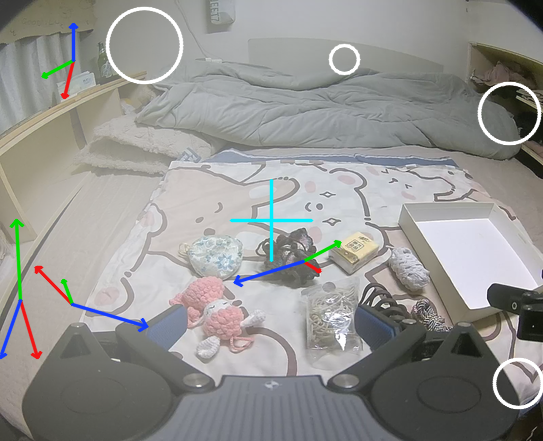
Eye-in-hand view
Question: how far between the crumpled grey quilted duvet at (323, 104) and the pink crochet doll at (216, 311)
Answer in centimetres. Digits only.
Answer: 89.2

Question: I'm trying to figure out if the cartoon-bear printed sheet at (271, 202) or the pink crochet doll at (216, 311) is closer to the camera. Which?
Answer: pink crochet doll

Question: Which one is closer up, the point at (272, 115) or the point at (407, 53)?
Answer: point at (272, 115)

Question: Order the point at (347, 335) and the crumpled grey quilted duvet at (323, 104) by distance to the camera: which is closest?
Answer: point at (347, 335)

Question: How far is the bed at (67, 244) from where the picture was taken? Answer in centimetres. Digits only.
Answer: 47.6

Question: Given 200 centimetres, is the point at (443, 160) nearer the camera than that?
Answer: Yes

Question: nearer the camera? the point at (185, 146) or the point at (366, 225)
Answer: point at (366, 225)

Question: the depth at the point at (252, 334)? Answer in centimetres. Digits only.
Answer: 33.0

